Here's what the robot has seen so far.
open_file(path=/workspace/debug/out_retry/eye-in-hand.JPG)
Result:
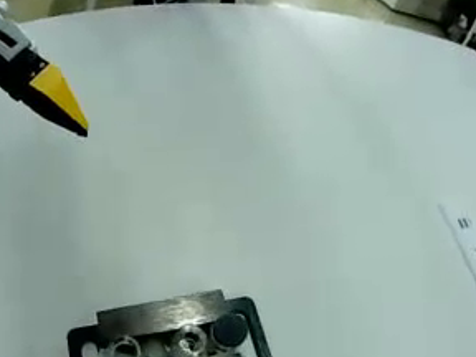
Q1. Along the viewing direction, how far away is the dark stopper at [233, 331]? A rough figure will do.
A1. Approximately 0.18 meters.

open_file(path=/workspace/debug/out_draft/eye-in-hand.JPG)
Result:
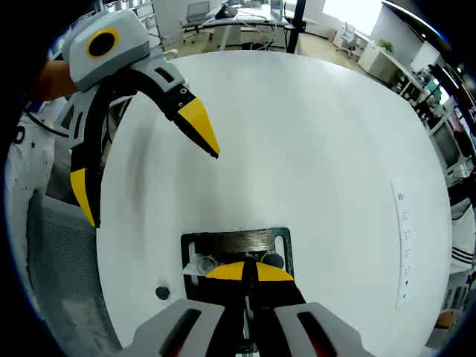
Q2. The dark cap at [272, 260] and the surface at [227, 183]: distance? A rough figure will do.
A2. It comes to 0.12 meters.

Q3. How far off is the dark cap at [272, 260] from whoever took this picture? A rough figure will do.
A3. Maybe 0.12 meters.

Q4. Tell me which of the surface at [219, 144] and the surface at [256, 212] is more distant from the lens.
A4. The surface at [219, 144] lies farther out.

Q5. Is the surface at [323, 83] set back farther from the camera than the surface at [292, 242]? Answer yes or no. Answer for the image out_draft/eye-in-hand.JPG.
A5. yes

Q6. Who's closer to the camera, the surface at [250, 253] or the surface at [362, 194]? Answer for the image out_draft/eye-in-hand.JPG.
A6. Going with the surface at [250, 253].

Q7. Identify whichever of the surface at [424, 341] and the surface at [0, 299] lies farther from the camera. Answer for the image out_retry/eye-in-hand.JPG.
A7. The more distant is the surface at [424, 341].

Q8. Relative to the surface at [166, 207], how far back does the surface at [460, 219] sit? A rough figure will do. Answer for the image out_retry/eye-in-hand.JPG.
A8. It's 0.06 meters deeper.

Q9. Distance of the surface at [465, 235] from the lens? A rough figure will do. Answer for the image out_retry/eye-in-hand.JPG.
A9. Its depth is about 0.33 meters.

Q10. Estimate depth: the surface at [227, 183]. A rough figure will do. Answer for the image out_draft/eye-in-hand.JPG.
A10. 0.21 meters or so.

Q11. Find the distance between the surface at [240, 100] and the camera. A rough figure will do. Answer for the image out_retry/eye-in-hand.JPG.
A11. I'd say 0.39 meters.

